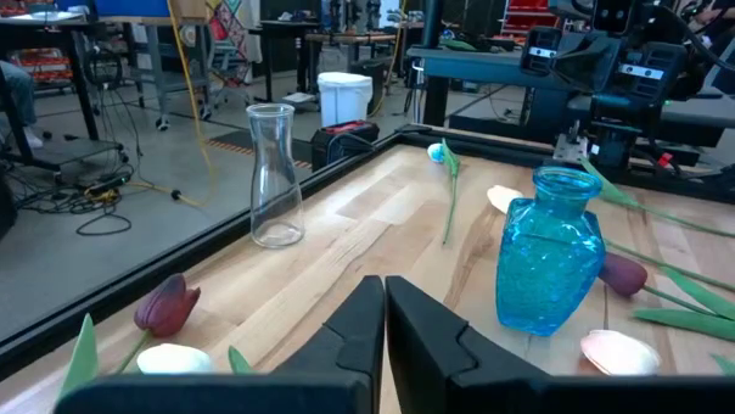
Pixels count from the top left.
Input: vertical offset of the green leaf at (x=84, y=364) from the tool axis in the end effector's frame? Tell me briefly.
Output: It's 12.0 cm down in the gripper's frame.
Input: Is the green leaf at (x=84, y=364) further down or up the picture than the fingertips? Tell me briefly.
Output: In the picture, the green leaf at (x=84, y=364) appears further down.
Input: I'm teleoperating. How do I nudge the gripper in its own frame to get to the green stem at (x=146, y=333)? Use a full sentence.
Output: It's 16.7 cm left, 12.8 cm down and 15.8 cm forward in the gripper's frame.
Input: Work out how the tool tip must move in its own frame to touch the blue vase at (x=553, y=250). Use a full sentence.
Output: Move the gripper 13.6 cm right, 5.9 cm down and 16.2 cm forward.
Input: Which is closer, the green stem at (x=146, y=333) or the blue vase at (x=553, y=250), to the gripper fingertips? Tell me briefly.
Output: The blue vase is closer.
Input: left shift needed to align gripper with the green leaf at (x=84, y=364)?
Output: yes
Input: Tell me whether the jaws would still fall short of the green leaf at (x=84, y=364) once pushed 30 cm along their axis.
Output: no
